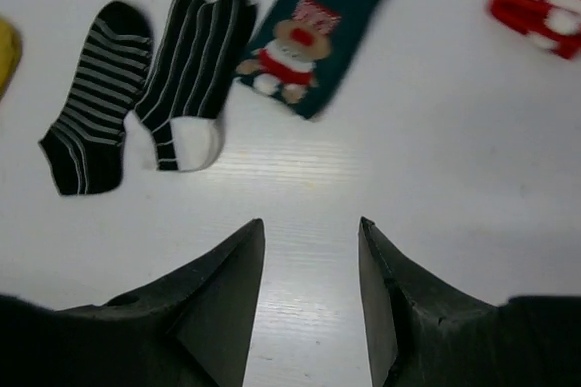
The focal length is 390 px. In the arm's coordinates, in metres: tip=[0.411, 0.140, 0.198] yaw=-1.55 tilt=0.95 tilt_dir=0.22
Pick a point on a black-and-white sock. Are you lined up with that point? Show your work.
Black-and-white sock: pixel (81, 145)
Spot straight below the gripper: (380, 213)
Error right in the picture ≈ -0.308 m
Error up in the picture ≈ 0.067 m
Picture right, in the arm's axes = (cos(yaw), sin(yaw)) = (cos(-1.55), sin(-1.55)) = (0.021, -1.000)
Picture up, in the arm's axes = (-sin(yaw), cos(yaw)) = (1.000, 0.021)
Move = error right × picture right + error up × picture up = -0.308 × (0.021, -1.000) + 0.067 × (1.000, 0.021) = (0.061, 0.309) m
Goal = tip + move = (0.411, 0.140) + (0.061, 0.309) = (0.472, 0.449) m
Distance to move = √(0.061² + 0.309²) = 0.315 m
Lined up (within 0.02 m)? 0.315 ≥ 0.02, so no
